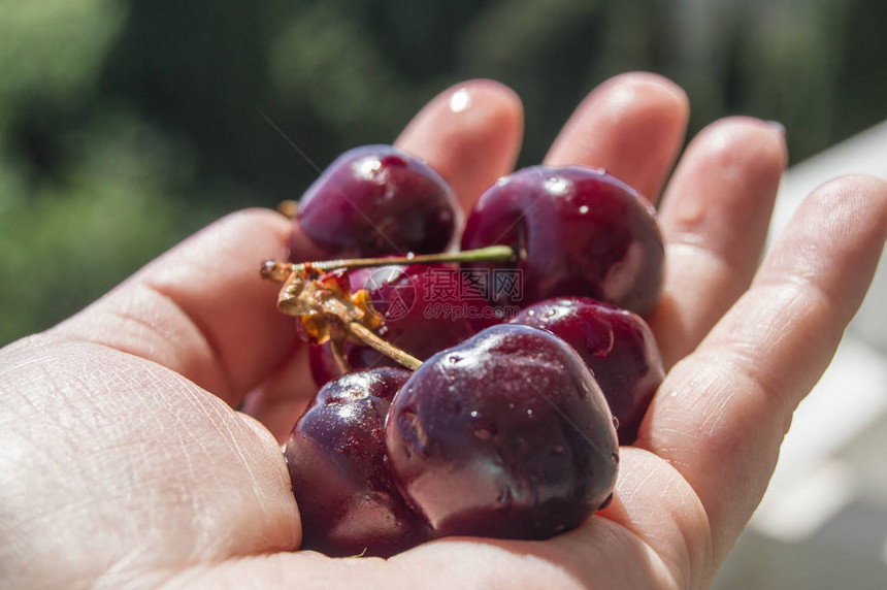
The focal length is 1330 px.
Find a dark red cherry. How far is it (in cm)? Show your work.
Position in the image: (503, 437)
Edges: (386, 435), (615, 439)
Span in pixels = sqrt((615 - 386)^2 + (439 - 435)^2) = 229 px
Actual span ≈ 2.4 cm
Distance from the camera = focal length * actual span / span in pixels = 1330 * 2.4 / 229 = 13.9 cm
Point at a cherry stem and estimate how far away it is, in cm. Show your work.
Position in the image: (408, 258)
Edges: (262, 270), (514, 252)
Span in pixels = sqrt((514 - 262)^2 + (270 - 252)^2) = 253 px
Actual span ≈ 3.3 cm
Distance from the camera = focal length * actual span / span in pixels = 1330 * 3.3 / 253 = 17.3 cm
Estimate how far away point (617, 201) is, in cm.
18.0
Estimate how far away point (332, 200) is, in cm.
19.2
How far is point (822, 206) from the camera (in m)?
0.179
